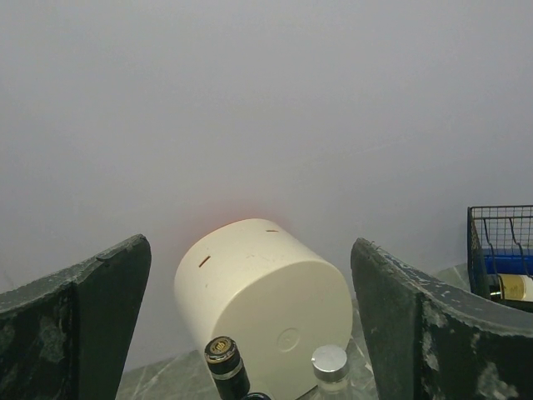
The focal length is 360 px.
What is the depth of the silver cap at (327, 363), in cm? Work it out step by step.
Real span ~ 3.0 cm
Edges: (313, 366), (346, 361)
Span in the image = sqrt((346 - 313)**2 + (366 - 361)**2) = 33 px
Distance from the camera = focal length * real span / span in the image = 360 * 3.0 / 33 = 32.7 cm
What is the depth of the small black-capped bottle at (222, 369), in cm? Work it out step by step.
Real span ~ 2.8 cm
Edges: (211, 374), (243, 363)
Span in the image = sqrt((243 - 211)**2 + (374 - 363)**2) = 34 px
Distance from the camera = focal length * real span / span in the image = 360 * 2.8 / 34 = 29.6 cm
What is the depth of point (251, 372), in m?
0.48
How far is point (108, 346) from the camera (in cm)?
10.9
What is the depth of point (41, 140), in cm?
54.1
